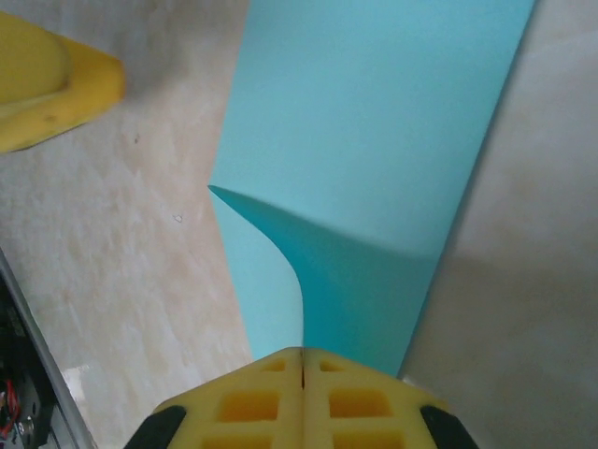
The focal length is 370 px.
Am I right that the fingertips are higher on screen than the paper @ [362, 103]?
No.
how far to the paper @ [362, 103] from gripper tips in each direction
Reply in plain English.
It's 1.8 cm to the right, 5.8 cm up and 4.5 cm forward.
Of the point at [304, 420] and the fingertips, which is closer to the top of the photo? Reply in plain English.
The fingertips are nearer the top of the photo than the point at [304, 420].
